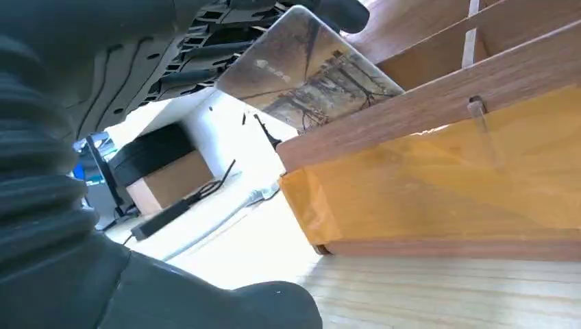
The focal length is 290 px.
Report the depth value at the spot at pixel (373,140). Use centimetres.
Depth: 10.7 centimetres.
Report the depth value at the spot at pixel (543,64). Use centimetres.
Depth: 6.9 centimetres.
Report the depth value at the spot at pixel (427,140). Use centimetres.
Depth: 9.5 centimetres.
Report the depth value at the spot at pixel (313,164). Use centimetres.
Depth: 13.3 centimetres.
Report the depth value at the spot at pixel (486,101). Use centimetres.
Depth: 8.0 centimetres.
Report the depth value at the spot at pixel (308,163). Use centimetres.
Depth: 13.4 centimetres.
